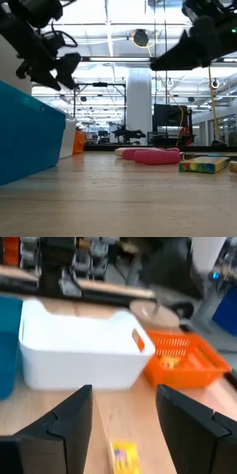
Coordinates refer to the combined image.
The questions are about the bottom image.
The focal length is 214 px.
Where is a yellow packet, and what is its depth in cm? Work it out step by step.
Location: (122, 457)
Edges: (110, 457), (138, 457)
Size in the image = 138 - 110 = 28 px
Real size ≈ 3.3 cm
Depth = focal length × real size / size in the image = 214 × 3.3 / 28 = 25.2 cm
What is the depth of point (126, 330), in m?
0.40
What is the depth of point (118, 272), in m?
3.44
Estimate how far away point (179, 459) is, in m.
0.08
